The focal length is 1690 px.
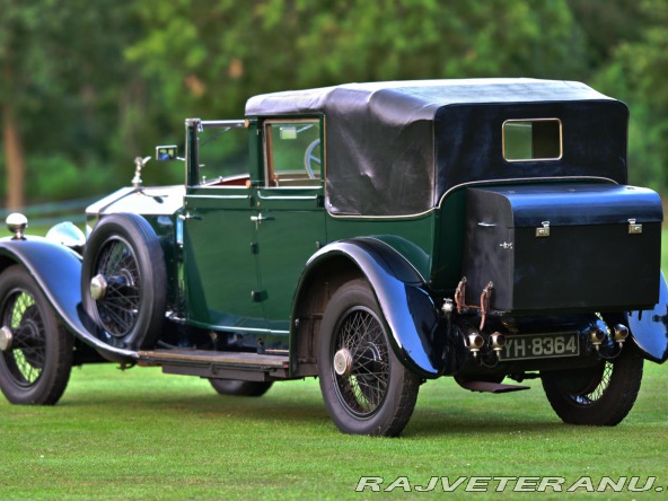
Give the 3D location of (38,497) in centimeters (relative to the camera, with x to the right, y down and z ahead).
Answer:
(-133, 111, 760)

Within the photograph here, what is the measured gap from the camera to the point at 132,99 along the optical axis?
231 ft

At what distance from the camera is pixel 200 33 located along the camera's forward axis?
51286 millimetres

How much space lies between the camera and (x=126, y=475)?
824 centimetres

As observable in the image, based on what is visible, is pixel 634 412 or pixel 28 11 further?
pixel 28 11

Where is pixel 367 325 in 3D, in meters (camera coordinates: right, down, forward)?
(0.19, 0.43, 9.63)

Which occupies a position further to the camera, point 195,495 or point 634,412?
point 634,412

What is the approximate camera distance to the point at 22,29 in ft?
185

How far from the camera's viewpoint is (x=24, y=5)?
56.2m

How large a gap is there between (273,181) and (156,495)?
353 cm

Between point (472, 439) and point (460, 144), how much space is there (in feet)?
5.44

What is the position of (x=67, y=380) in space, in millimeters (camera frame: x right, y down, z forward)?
(-1889, 922, 11925)

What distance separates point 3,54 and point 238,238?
46.9 m

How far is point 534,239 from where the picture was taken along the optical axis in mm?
9125

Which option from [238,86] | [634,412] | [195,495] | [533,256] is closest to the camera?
[195,495]

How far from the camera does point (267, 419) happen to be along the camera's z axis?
1094 cm

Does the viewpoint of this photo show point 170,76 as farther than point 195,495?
Yes

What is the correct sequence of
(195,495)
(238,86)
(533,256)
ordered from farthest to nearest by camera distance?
(238,86)
(533,256)
(195,495)

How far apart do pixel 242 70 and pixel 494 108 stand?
41.5 m

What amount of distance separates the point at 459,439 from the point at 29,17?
4744cm

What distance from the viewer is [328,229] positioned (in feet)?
33.4

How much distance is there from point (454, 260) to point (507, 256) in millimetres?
403

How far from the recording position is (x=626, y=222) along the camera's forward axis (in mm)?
9363
